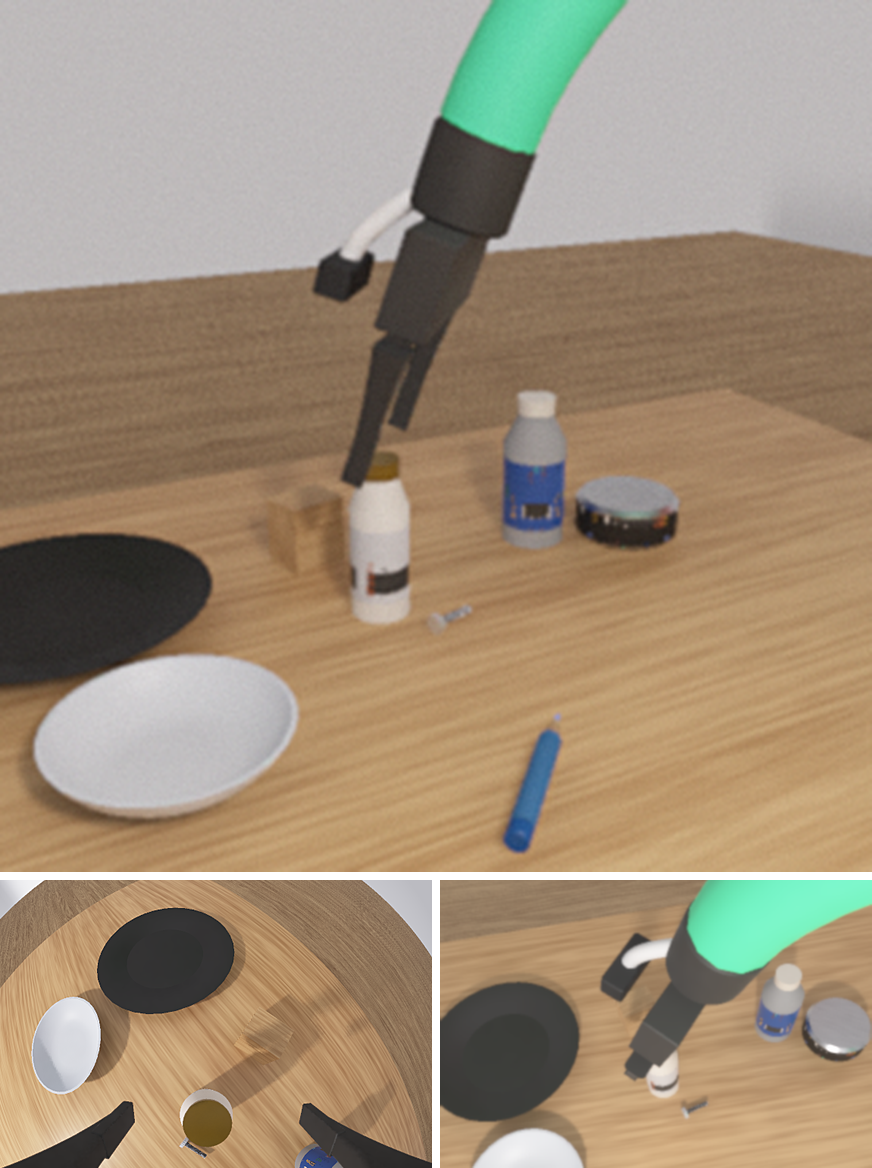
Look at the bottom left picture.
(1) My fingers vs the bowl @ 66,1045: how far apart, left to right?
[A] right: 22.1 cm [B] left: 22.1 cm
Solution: [B] left: 22.1 cm
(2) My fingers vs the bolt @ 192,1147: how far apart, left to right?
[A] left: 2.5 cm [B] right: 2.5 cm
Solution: [A] left: 2.5 cm
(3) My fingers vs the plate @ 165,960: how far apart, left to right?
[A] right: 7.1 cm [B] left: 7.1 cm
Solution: [B] left: 7.1 cm
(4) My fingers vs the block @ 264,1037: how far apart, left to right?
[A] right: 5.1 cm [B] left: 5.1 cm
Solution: [A] right: 5.1 cm
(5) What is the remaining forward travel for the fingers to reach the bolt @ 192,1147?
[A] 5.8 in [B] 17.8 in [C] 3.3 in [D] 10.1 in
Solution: [C] 3.3 in
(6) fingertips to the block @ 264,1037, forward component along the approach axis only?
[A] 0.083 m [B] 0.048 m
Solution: [A] 0.083 m
